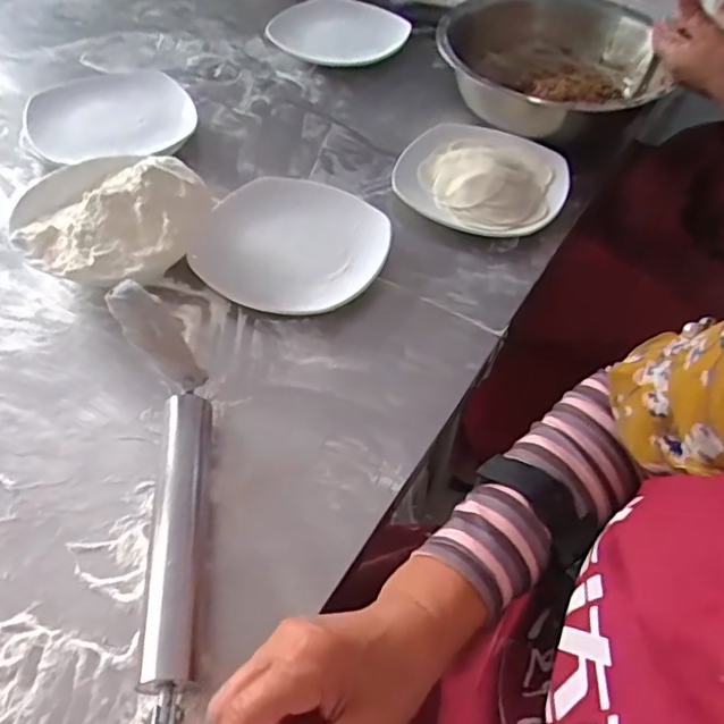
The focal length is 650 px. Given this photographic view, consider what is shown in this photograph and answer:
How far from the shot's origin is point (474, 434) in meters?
0.961

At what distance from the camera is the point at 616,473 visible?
405 mm

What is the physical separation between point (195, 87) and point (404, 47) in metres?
0.328

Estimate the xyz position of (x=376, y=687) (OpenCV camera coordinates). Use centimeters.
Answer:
(0.7, 15.5, 30.9)

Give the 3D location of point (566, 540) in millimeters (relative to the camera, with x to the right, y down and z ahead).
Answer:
(122, 107, 388)

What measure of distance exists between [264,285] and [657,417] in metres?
0.353

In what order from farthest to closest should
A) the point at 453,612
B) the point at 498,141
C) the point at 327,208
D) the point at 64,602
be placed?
the point at 498,141, the point at 327,208, the point at 64,602, the point at 453,612

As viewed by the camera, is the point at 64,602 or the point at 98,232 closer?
the point at 64,602

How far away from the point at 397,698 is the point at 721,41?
0.680m

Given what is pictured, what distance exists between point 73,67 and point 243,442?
646 mm

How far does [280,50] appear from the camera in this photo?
2.901 ft

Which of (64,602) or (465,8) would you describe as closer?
(64,602)

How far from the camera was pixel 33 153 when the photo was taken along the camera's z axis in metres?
0.705

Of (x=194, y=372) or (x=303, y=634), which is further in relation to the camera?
(x=194, y=372)

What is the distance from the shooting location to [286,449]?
508 mm

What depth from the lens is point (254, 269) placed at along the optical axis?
60.5cm

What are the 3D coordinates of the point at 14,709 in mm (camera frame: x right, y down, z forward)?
(-210, 210, 391)

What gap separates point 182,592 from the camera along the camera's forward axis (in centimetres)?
40.5

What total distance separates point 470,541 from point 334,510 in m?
0.138

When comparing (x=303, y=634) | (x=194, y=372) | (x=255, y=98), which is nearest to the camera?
(x=303, y=634)

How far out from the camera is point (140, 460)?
49.8 cm

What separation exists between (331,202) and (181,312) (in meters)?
0.203

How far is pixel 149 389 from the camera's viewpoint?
1.778 feet
